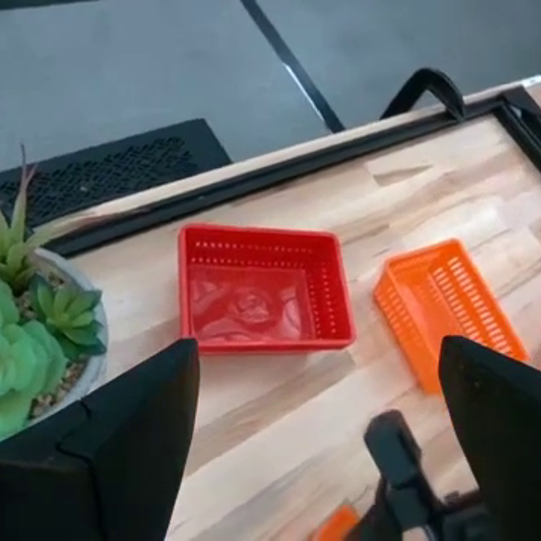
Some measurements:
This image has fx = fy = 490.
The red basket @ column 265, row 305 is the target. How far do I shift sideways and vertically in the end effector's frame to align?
22 mm to the left / 141 mm down
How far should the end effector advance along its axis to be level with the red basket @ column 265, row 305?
approx. 355 mm
